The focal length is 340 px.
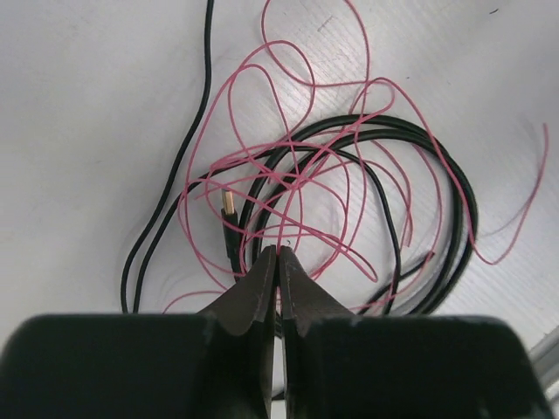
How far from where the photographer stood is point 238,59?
0.181 meters

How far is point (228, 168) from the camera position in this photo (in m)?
0.195

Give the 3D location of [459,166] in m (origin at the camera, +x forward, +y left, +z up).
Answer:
(0.208, -0.109, 0.030)

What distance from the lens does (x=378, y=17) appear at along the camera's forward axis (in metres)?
0.182

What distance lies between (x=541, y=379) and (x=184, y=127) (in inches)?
12.48

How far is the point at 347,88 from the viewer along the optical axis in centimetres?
19.0

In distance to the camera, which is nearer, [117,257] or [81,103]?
[81,103]

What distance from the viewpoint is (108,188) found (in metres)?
0.193

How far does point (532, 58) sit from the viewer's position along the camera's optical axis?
195 millimetres

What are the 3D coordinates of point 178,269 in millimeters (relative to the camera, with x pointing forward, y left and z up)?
(210, 63, -33)

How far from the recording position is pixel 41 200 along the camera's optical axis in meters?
0.192

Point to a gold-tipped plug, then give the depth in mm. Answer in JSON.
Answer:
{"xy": [228, 203], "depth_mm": 196}

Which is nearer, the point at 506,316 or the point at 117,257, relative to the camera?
the point at 117,257

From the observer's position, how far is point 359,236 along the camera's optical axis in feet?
0.701

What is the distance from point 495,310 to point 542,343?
53mm

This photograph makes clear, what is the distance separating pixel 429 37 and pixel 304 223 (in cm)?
12.5

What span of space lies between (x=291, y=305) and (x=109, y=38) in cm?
16.9

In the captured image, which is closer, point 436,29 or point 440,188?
point 436,29

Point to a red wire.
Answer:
(301, 179)
